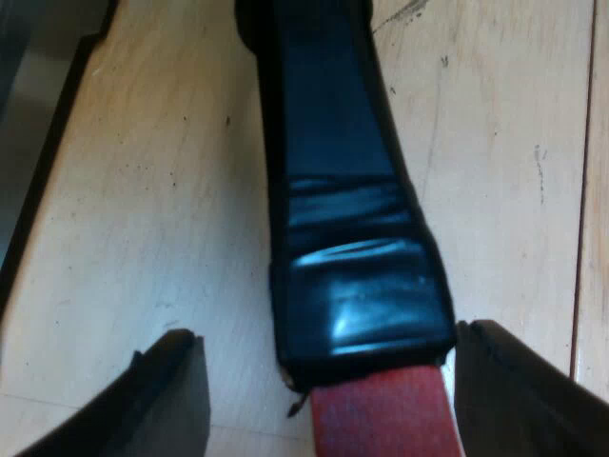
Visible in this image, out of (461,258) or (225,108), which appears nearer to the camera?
(461,258)

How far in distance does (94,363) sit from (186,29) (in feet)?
0.59

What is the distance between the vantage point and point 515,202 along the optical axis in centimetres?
27.0

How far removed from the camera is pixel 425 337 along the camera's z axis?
0.342 ft

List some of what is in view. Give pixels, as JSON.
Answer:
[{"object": "dark handle", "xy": [333, 171]}]

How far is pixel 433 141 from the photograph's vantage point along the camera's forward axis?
282 millimetres

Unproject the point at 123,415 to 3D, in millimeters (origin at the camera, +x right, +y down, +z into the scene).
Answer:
(-27, 25, 84)

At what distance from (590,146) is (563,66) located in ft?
0.15

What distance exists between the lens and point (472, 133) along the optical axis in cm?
28.2

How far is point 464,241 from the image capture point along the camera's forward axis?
26.5 cm

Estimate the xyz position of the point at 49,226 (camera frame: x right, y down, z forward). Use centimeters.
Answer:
(-12.6, -0.8, 28.0)

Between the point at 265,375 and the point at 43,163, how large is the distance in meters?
0.14

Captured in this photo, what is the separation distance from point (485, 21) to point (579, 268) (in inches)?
5.37

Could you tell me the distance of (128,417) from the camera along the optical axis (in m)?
0.08

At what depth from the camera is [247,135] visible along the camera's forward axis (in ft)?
0.95

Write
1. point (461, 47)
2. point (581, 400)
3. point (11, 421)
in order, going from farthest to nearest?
point (461, 47) → point (11, 421) → point (581, 400)

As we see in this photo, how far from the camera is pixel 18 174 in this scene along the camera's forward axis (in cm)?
25.5

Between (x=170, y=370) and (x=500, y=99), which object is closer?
(x=170, y=370)
